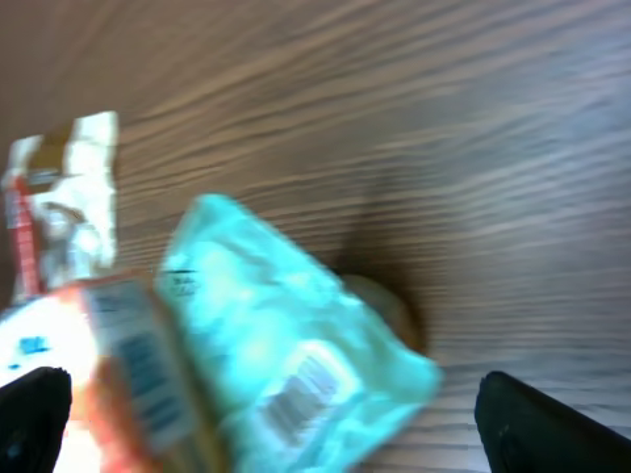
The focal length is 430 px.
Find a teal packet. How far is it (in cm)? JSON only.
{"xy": [318, 382], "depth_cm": 10.2}
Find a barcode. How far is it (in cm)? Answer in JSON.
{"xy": [297, 406], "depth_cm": 10.5}
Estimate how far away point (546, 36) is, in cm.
15.1
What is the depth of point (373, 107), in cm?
19.3
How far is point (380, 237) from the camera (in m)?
0.197
